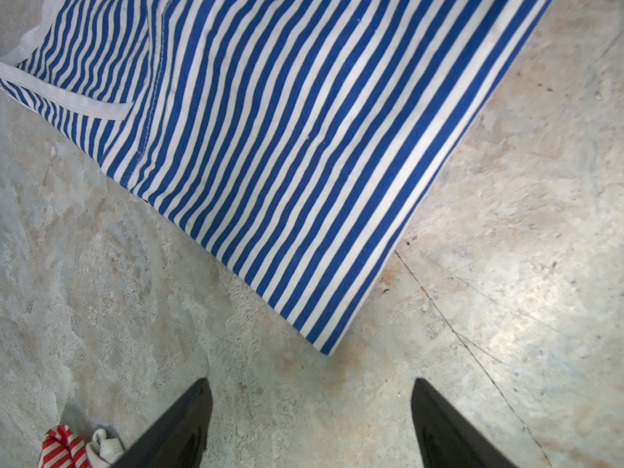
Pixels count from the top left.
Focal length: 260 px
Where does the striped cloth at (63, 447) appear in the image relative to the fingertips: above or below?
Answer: Below.
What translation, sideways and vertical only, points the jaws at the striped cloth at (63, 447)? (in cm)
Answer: 20.0 cm left; 14.8 cm down.
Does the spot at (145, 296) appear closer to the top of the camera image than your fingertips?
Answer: Yes.
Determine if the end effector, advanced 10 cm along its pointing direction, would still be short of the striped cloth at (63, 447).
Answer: No.
